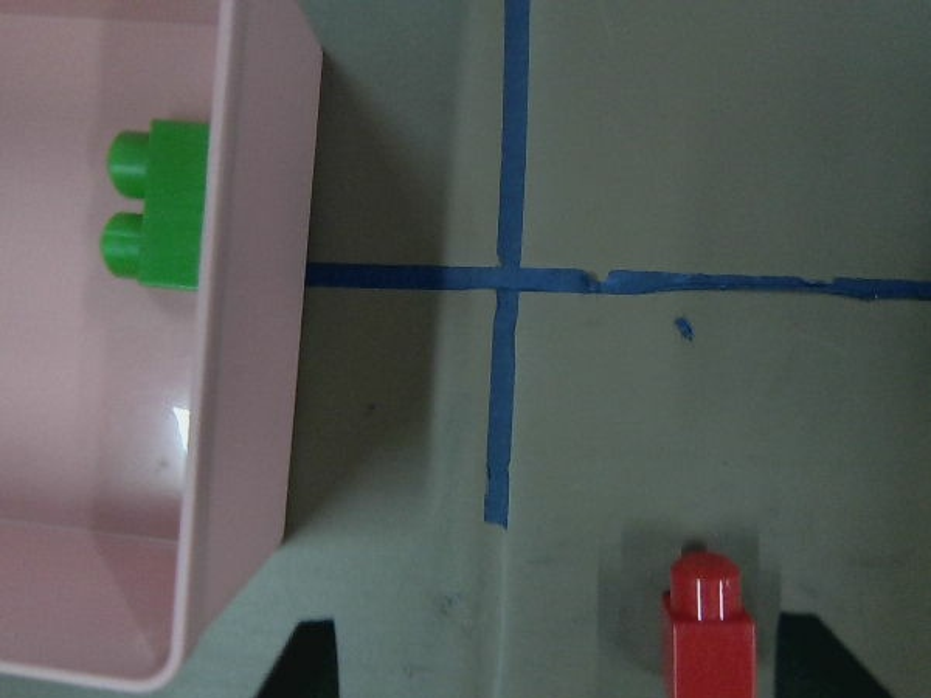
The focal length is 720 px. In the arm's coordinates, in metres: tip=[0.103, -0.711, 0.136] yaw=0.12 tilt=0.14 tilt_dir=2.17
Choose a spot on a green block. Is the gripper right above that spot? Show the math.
Green block: at (157, 166)
Going straight down, the gripper lands at: (554, 518)
Offset right in the picture ≈ -0.145 m
Offset up in the picture ≈ 0.142 m
Picture right, in the arm's axes = (cos(yaw), sin(yaw)) = (cos(0.12), sin(0.12)) = (0.993, 0.120)
Picture up, in the arm's axes = (-sin(yaw), cos(yaw)) = (-0.120, 0.993)
Move = offset right · picture right + offset up · picture up = -0.145 · (0.993, 0.120) + 0.142 · (-0.120, 0.993) = (-0.161, 0.124) m
Target = tip + move = (0.103, -0.711) + (-0.161, 0.124) = (-0.058, -0.587) m
Distance to move = √((-0.161)² + 0.124²) = 0.203 m
Lined up (within 0.02 m)? 0.203 ≥ 0.02, so no
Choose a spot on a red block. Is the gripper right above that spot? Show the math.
Red block: at (708, 632)
Going straight down, the gripper lands at: (554, 518)
Offset right in the picture ≈ 0.057 m
Offset up in the picture ≈ -0.038 m
Picture right, in the arm's axes = (cos(yaw), sin(yaw)) = (cos(0.12), sin(0.12)) = (0.993, 0.120)
Picture up, in the arm's axes = (-sin(yaw), cos(yaw)) = (-0.120, 0.993)
Move = offset right · picture right + offset up · picture up = 0.057 · (0.993, 0.120) + (-0.038) · (-0.120, 0.993) = (0.061, -0.031) m
Target = tip + move = (0.103, -0.711) + (0.061, -0.031) = (0.164, -0.742) m
Distance to move = √(0.061² + (-0.031)²) = 0.068 m
Lined up (within 0.02 m)? 0.068 ≥ 0.02, so no
